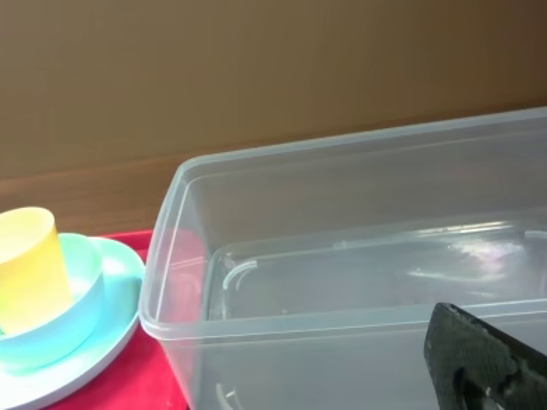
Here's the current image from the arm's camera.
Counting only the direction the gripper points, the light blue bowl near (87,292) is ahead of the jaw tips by 18.1 centimetres.
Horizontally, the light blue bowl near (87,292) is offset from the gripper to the left.
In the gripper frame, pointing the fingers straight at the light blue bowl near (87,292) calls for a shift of 8.8 centimetres left and 15.0 centimetres down.
